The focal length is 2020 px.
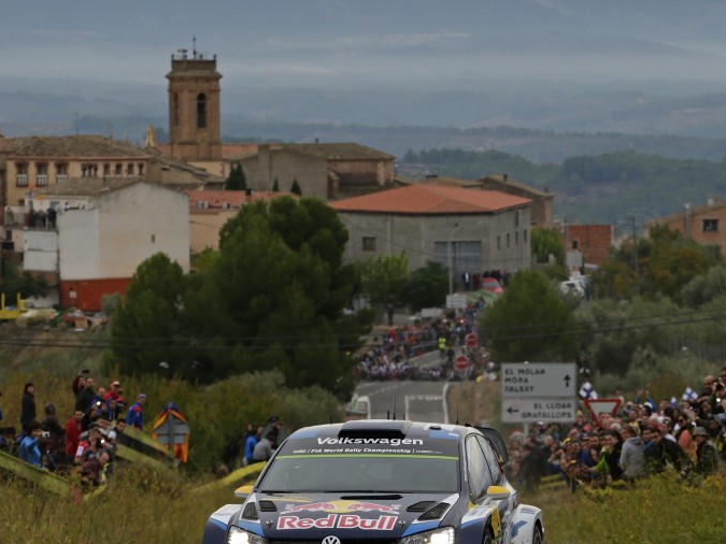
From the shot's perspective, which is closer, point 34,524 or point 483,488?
point 483,488

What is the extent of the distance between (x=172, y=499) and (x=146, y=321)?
5528cm

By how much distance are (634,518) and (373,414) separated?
5685 cm

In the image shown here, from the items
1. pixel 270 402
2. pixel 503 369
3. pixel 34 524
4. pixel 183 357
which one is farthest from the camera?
pixel 183 357

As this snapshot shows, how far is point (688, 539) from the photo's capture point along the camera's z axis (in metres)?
18.0

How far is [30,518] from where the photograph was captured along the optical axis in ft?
55.0

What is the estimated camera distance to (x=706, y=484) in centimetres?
1954

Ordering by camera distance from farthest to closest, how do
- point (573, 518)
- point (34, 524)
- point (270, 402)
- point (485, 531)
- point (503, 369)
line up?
point (270, 402) > point (503, 369) > point (573, 518) > point (34, 524) > point (485, 531)

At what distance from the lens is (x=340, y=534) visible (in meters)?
12.9

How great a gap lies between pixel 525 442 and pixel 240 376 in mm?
31218

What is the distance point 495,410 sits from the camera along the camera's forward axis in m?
79.0

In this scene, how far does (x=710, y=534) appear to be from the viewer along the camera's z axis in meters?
17.7

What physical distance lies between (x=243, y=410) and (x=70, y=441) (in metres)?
29.4

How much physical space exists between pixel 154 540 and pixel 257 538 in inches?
289

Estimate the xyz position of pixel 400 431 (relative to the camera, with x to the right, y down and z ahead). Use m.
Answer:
(0.27, 1.14, 14.38)

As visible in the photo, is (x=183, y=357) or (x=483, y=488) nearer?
(x=483, y=488)

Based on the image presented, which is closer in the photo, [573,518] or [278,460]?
[278,460]

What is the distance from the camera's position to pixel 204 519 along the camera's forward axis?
24.6m

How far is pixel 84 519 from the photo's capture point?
1832 cm

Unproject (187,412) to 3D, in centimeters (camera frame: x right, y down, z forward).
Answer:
(-432, 346, 4976)

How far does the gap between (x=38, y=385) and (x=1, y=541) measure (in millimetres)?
31759

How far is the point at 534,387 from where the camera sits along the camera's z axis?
4869 centimetres

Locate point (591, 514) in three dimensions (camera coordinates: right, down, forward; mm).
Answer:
(2673, 2844, 23628)
